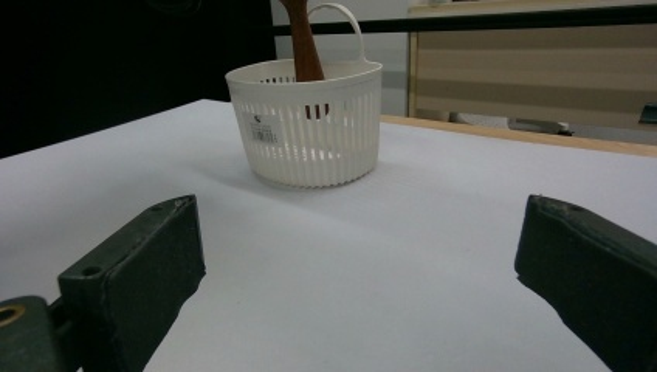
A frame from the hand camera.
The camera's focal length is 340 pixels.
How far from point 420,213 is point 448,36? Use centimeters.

127.6 cm

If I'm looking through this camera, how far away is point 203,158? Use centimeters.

41.5 cm

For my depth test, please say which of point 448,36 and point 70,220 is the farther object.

Point 448,36

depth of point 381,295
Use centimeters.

20.1 cm

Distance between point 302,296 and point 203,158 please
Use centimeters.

27.1 cm

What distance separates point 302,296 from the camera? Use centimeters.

20.5 cm

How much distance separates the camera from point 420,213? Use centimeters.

27.5 cm

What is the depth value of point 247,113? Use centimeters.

31.1 cm

